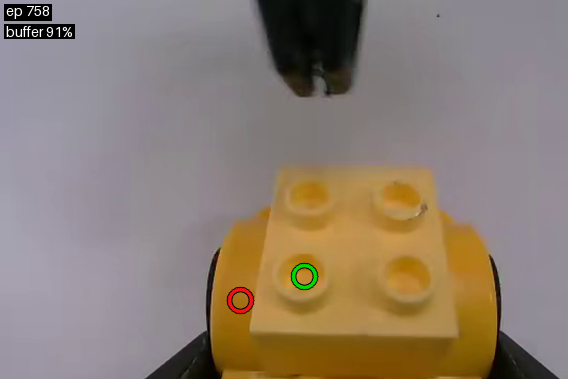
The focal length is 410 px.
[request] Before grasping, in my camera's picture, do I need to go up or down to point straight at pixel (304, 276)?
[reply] up
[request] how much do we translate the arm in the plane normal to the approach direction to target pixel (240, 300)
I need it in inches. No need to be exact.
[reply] 1 to the left, 1 up
